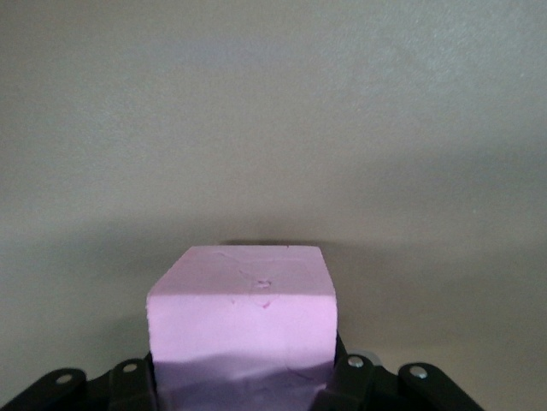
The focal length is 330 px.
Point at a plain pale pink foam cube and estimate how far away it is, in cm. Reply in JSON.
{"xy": [242, 316], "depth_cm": 10.8}
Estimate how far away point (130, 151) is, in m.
0.18
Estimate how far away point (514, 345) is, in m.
0.18
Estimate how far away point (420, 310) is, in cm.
18.4
